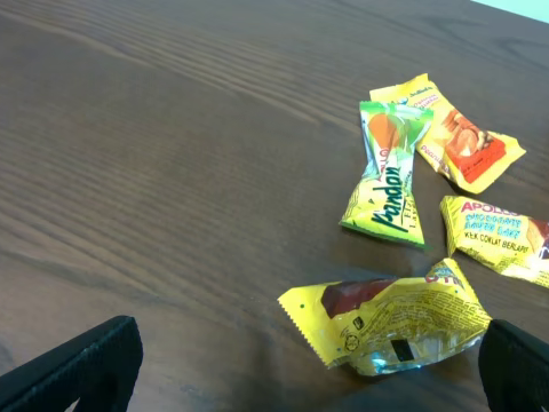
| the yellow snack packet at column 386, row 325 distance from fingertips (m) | 0.097 |
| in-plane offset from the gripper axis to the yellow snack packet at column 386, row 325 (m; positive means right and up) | 0.039, -0.060 |
